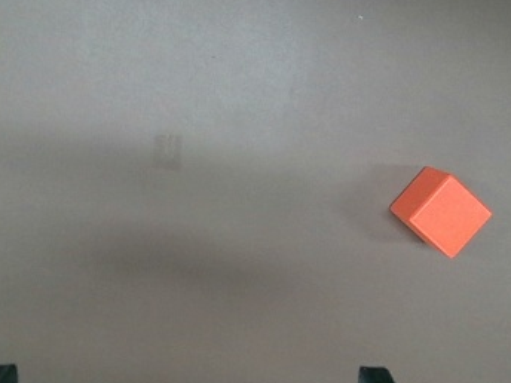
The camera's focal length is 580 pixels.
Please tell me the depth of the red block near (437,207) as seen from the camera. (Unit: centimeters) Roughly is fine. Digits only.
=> 45
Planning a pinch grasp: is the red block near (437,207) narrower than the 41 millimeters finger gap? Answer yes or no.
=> no
